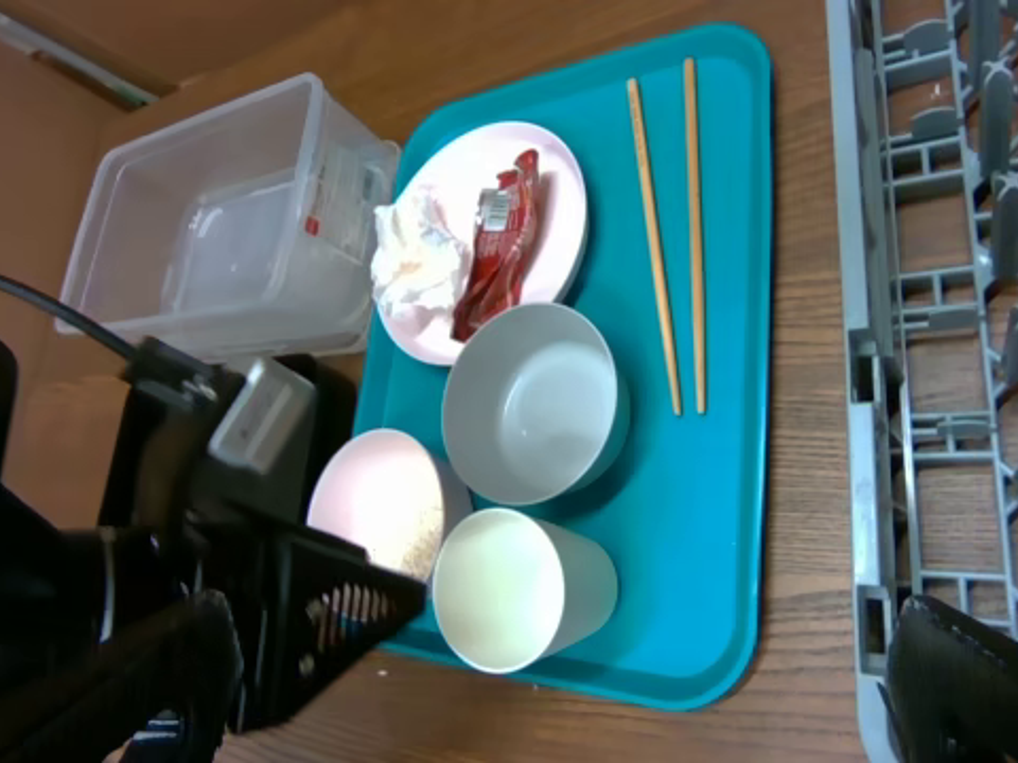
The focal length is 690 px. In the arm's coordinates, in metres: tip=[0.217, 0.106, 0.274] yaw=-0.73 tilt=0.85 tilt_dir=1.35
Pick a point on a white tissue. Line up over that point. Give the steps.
White tissue: at (423, 261)
Going straight down, the gripper lands at: (847, 599)
Error right in the image ~ -0.264 m
Error up in the image ~ 0.233 m
Image right, in the arm's axes = (cos(yaw), sin(yaw)) = (cos(-0.73), sin(-0.73)) = (0.745, -0.667)
Image up, in the arm's axes = (-sin(yaw), cos(yaw)) = (0.667, 0.745)
Move = error right * image right + error up * image up = -0.264 * (0.745, -0.667) + 0.233 * (0.667, 0.745) = (-0.041, 0.350) m
Target = tip + move = (0.217, 0.106) + (-0.041, 0.350) = (0.176, 0.456) m
Length of the move = sqrt((-0.041)**2 + 0.350**2) = 0.352 m
Already lined up (within 0.02 m)? 0.352 >= 0.02, so no
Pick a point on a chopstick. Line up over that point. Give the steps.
Chopstick: at (635, 96)
Going straight down, the gripper lands at: (847, 599)
Error right in the image ~ -0.099 m
Error up in the image ~ 0.325 m
Image right, in the arm's axes = (cos(yaw), sin(yaw)) = (cos(-0.73), sin(-0.73)) = (0.745, -0.667)
Image up, in the arm's axes = (-sin(yaw), cos(yaw)) = (0.667, 0.745)
Move = error right * image right + error up * image up = -0.099 * (0.745, -0.667) + 0.325 * (0.667, 0.745) = (0.143, 0.308) m
Target = tip + move = (0.217, 0.106) + (0.143, 0.308) = (0.360, 0.414) m
Length of the move = sqrt(0.143**2 + 0.308**2) = 0.340 m
Already lined up (within 0.02 m)? 0.340 >= 0.02, so no
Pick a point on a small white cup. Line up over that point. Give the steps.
Small white cup: at (527, 579)
Going straight down, the gripper lands at: (847, 599)
Error right in the image ~ -0.132 m
Error up in the image ~ 0.009 m
Image right, in the arm's axes = (cos(yaw), sin(yaw)) = (cos(-0.73), sin(-0.73)) = (0.745, -0.667)
Image up, in the arm's axes = (-sin(yaw), cos(yaw)) = (0.667, 0.745)
Move = error right * image right + error up * image up = -0.132 * (0.745, -0.667) + 0.009 * (0.667, 0.745) = (-0.092, 0.095) m
Target = tip + move = (0.217, 0.106) + (-0.092, 0.095) = (0.125, 0.201) m
Length of the move = sqrt((-0.092)**2 + 0.095**2) = 0.132 m
Already lined up (within 0.02 m)? 0.132 >= 0.02, so no
